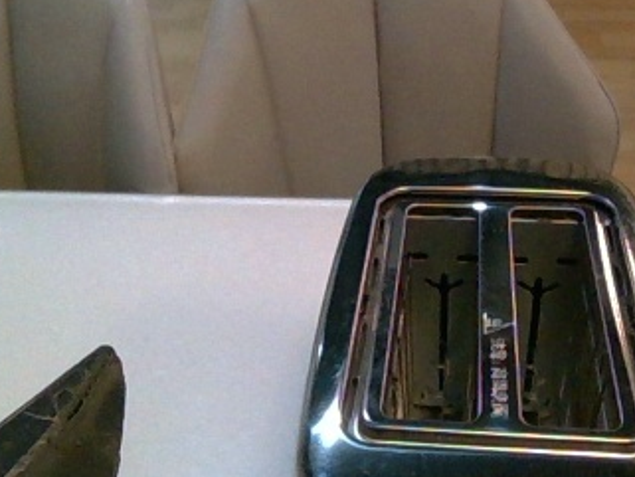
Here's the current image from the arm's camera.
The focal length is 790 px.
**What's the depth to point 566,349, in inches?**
Close to 17 in.

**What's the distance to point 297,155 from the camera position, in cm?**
Estimated at 92 cm.

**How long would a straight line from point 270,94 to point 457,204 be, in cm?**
roughly 52 cm

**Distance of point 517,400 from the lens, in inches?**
The camera is 12 in from point 517,400.

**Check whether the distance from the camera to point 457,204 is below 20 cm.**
nope

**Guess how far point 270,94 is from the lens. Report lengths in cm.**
Estimated at 89 cm.

